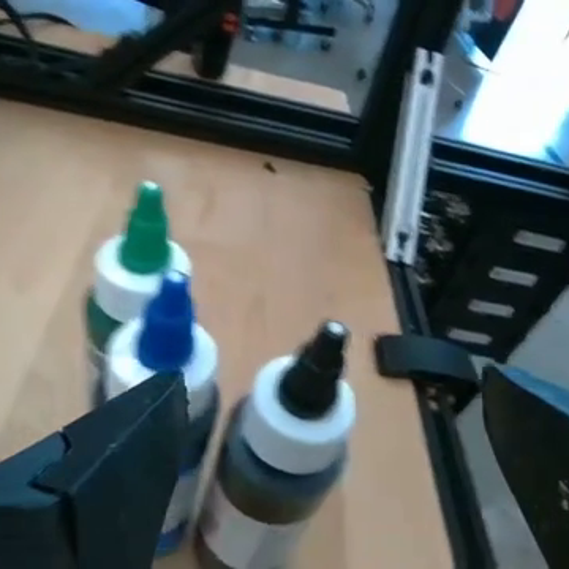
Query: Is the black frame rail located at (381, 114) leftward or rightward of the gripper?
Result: Right
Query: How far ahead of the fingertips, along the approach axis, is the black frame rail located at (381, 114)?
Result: 32 centimeters
